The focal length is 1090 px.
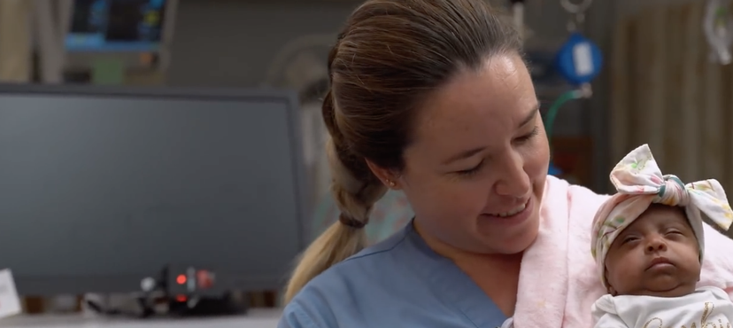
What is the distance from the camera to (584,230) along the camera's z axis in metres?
1.29

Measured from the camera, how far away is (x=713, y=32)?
3.15 meters

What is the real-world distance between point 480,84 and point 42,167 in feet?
5.04

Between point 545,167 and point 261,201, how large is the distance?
1467mm

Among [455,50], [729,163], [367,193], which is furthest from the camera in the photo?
[729,163]

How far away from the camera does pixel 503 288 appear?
1.26 m

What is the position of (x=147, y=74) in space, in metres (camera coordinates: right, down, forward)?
(-0.74, -0.30, 3.69)

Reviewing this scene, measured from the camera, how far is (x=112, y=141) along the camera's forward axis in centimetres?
252

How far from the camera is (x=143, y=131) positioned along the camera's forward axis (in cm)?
255

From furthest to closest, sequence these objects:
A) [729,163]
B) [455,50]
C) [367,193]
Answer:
[729,163]
[367,193]
[455,50]

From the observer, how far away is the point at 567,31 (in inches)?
174

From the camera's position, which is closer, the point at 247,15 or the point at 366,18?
the point at 366,18

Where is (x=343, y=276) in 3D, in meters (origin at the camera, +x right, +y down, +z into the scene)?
(-0.03, 0.13, 1.28)

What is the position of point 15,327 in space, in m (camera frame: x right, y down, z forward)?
(-0.80, 0.37, 2.47)

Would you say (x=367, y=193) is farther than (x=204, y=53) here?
No

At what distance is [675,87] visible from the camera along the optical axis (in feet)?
13.0

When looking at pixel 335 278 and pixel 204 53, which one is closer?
pixel 335 278

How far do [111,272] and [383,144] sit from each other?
141 cm

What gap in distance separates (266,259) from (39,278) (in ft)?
1.71

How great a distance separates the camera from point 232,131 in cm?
262

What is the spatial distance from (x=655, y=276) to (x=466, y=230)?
0.21 metres

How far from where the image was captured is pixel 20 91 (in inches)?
96.6

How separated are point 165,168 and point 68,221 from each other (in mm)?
252
